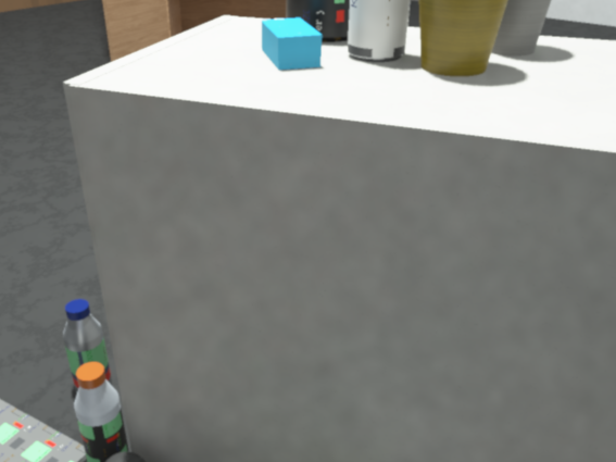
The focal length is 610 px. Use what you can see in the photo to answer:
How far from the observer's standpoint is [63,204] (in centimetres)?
132.7

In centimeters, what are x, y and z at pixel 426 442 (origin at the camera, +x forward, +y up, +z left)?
(54.7, -18.7, -10.4)

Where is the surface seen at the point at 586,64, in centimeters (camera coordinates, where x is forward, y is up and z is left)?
(55.8, 14.6, -24.3)

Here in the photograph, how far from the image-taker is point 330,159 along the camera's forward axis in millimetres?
449

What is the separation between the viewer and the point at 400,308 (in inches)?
19.26

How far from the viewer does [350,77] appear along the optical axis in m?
0.520

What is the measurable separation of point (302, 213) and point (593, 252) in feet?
0.668

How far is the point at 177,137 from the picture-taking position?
0.485 meters

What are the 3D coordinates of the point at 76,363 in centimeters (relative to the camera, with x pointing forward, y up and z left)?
(79.8, -17.7, 30.8)

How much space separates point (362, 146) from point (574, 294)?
17.8 centimetres

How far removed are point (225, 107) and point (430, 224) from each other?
17.4 centimetres

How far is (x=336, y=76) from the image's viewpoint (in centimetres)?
52.3

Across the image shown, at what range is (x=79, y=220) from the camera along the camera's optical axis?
126.8 centimetres

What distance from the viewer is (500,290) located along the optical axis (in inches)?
17.81

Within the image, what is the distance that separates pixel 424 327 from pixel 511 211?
12.1 centimetres

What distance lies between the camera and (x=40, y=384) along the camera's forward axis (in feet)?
2.783
